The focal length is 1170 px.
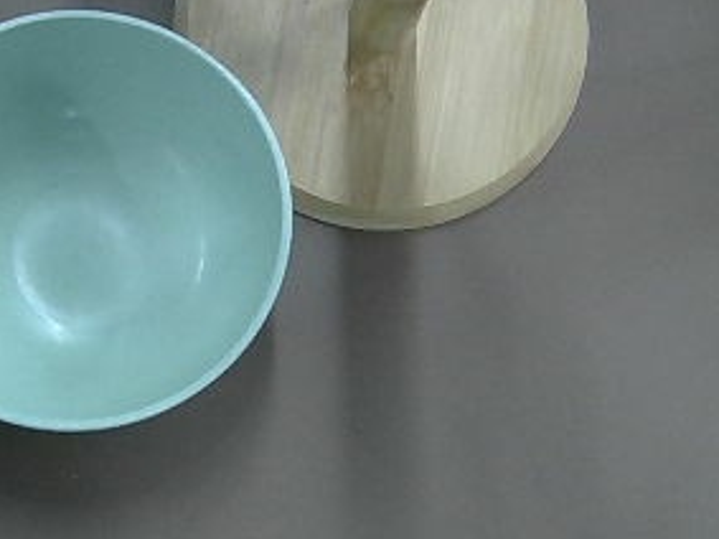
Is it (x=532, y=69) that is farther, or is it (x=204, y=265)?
(x=532, y=69)

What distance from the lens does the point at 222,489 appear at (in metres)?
0.403

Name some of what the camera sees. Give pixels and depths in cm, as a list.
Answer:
- pale green round bowl (77, 222): 40.8 cm

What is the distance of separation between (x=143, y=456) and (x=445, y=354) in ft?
0.371

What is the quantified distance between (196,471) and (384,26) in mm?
166

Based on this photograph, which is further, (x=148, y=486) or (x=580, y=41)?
(x=580, y=41)

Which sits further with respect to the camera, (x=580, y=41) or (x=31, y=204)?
(x=580, y=41)

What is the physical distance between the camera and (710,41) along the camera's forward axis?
1.527ft

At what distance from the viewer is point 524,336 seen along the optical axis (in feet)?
1.412

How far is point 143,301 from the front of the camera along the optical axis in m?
0.404

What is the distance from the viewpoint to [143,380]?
0.378 meters

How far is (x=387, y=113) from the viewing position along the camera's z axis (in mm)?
429

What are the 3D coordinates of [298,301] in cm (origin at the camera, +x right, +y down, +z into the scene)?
(-2.2, 1.1, 42.1)

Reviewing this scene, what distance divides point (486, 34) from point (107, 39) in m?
0.142

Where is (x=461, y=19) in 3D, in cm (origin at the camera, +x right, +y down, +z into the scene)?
(3.6, -9.1, 44.0)

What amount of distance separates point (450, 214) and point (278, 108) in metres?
0.073

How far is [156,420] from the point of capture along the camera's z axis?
0.405 metres

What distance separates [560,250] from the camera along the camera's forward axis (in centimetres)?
43.9
